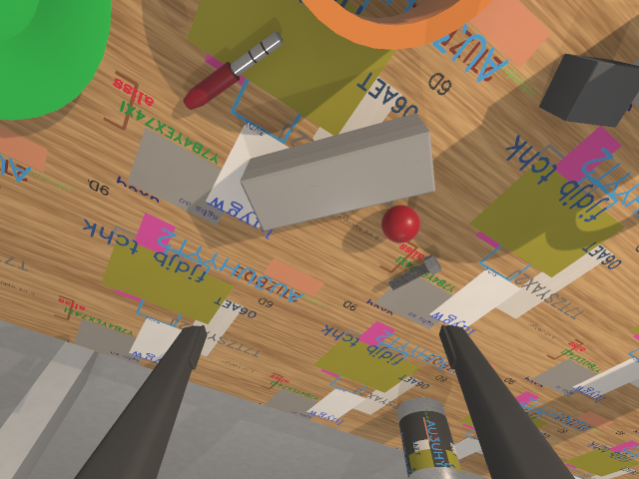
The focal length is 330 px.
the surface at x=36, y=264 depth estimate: 26.4 centimetres
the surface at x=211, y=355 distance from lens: 33.2 centimetres
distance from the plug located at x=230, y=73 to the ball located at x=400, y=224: 12.8 centimetres
